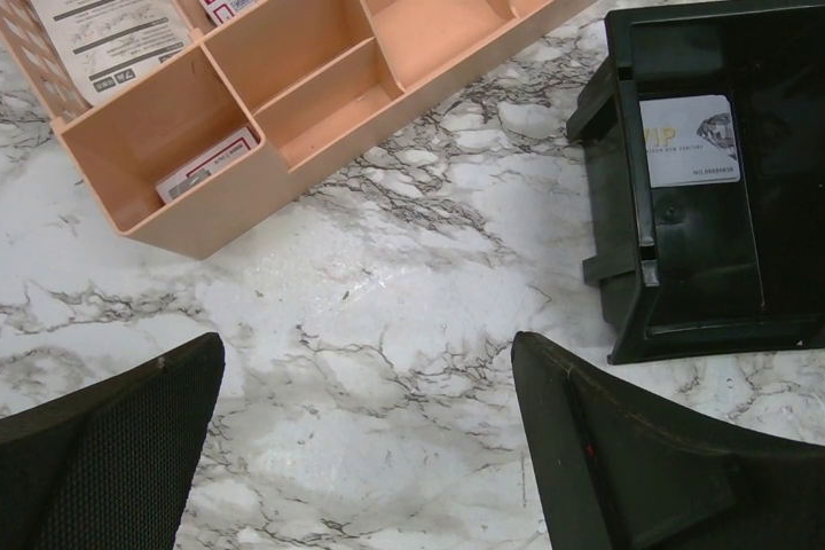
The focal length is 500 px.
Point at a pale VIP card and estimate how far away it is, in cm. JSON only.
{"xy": [689, 125], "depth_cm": 31.3}
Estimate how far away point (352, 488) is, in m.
0.304
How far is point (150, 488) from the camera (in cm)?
10.2
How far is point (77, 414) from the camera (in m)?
0.084
